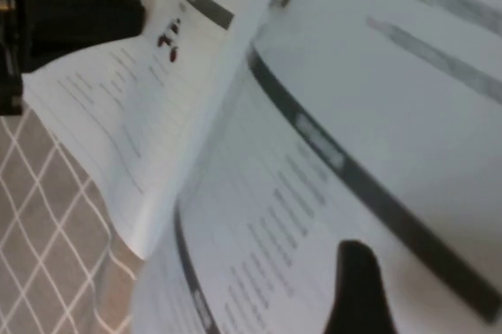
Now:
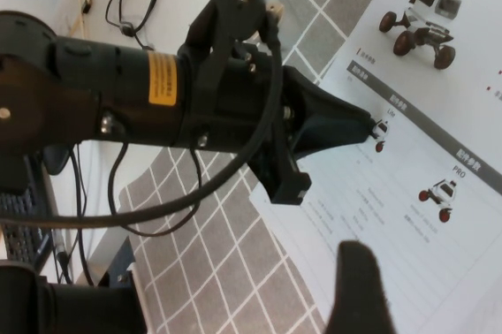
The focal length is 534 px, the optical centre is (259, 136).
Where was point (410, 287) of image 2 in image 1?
[160, 137]
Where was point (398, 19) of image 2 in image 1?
out of view
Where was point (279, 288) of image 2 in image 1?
[56, 174]
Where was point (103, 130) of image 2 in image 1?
moved
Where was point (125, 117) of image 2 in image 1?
moved
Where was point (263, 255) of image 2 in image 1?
[39, 144]
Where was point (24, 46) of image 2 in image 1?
moved
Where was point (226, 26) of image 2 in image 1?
moved
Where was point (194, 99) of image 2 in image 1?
moved
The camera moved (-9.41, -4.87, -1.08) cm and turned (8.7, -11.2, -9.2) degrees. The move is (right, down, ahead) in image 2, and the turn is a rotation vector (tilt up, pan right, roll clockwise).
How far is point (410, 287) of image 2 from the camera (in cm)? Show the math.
In image 1: (160, 137)
Lens distortion: small
Without the rotation = (160, 137) rotated by (-8.7, 11.2, 9.2) degrees = (259, 210)
Disparity in x = 259 - 410 = -151 px
Pixels from centre = 259 - 259 = 0 px
Depth = (focal length * move right - pixels from centre * move ahead) / disparity = (534 * (-9.41) - 0 * (-1.08)) / (-151) = (-5024.94 - 0) / (-151) = -5024.94 / (-151) = 33.3 cm
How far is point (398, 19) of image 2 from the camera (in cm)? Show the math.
In image 1: out of view, so can't triangulate
Depth ~ 40.3 cm
